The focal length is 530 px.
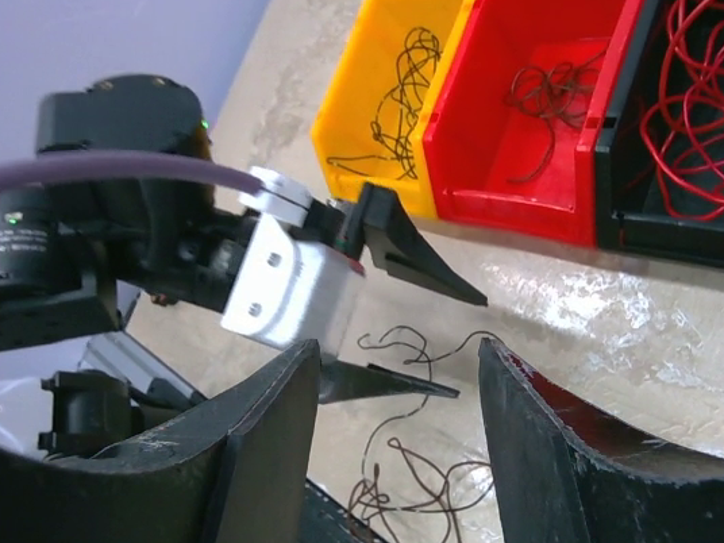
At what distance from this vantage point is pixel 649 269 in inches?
12.41

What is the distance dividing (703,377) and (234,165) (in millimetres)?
548

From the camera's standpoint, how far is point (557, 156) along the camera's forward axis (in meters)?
0.378

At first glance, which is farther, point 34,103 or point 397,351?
point 34,103

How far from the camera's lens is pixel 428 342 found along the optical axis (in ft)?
1.324

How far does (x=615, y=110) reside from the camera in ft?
0.912

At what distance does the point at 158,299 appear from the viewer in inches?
25.83

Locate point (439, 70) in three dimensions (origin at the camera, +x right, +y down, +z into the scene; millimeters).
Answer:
(55, -140, 373)

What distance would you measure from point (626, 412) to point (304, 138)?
0.426 meters

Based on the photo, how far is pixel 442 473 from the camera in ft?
1.189

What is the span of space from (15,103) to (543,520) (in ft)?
2.390

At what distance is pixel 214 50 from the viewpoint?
0.763 metres

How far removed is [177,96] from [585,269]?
0.261 metres

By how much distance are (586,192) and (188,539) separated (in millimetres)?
288

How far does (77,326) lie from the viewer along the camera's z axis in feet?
0.919

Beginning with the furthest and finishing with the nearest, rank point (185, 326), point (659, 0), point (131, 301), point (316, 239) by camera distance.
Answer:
1. point (131, 301)
2. point (185, 326)
3. point (659, 0)
4. point (316, 239)

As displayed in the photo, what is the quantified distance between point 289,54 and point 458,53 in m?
0.351

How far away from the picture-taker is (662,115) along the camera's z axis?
0.303 metres

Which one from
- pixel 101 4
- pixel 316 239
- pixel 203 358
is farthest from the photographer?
pixel 101 4

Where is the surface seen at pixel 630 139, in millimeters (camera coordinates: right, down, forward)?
(149, -73, 286)

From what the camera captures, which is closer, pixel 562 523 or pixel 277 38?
pixel 562 523

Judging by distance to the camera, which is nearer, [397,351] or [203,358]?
[397,351]

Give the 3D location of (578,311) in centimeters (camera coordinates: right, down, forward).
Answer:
(14.1, 2.6, 33.6)
